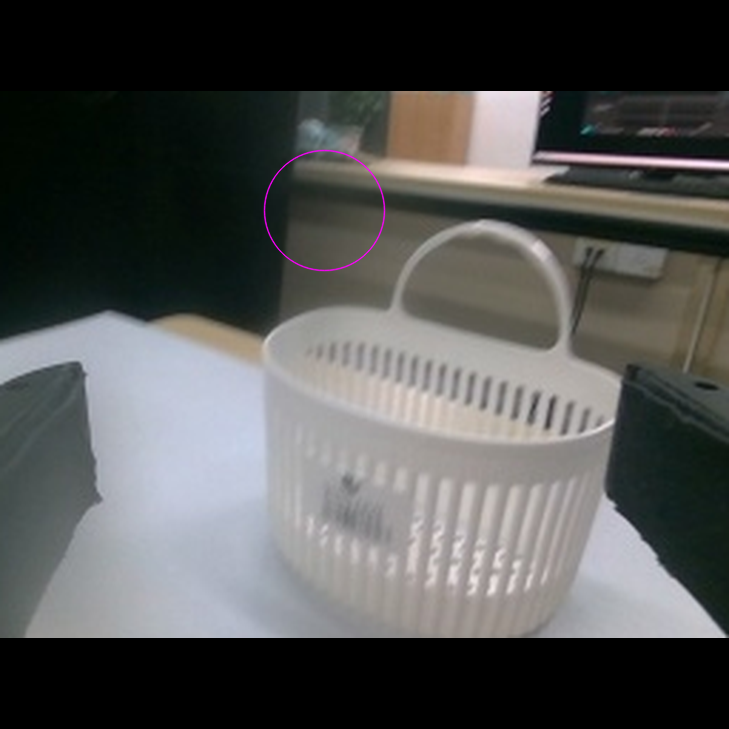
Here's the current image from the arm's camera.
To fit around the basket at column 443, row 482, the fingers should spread 6.5 inches.
